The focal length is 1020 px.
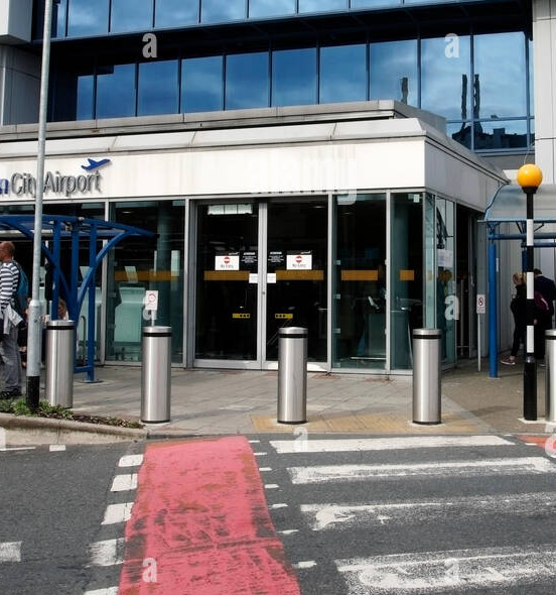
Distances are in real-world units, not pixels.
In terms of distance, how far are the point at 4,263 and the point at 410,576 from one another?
9.77 m

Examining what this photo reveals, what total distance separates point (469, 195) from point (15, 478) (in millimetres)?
12696

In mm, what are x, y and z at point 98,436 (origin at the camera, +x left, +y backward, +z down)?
(1928, -11159, 1476)

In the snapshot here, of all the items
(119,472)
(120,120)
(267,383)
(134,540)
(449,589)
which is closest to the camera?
(449,589)

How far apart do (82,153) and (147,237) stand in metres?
2.68

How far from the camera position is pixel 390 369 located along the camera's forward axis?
16837 mm

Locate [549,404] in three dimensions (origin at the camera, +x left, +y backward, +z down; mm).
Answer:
(-3221, -12165, 1265)

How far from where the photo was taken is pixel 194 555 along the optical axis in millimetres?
6608

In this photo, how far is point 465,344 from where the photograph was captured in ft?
66.9

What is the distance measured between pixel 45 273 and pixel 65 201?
8.96ft

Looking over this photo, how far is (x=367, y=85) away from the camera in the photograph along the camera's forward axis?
79.1 ft

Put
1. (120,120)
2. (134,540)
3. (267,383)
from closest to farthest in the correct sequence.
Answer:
(134,540), (267,383), (120,120)

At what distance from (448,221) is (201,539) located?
12.3m

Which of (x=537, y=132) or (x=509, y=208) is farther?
(x=537, y=132)

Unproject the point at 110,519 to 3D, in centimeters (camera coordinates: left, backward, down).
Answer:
(121, -754, 159)

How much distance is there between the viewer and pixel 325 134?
1736cm

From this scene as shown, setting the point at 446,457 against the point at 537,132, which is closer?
the point at 446,457

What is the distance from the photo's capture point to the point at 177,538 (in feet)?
23.0

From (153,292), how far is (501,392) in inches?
238

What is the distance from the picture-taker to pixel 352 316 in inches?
671

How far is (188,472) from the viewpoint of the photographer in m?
9.19

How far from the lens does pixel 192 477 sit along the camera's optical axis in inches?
353

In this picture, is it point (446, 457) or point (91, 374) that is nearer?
point (446, 457)
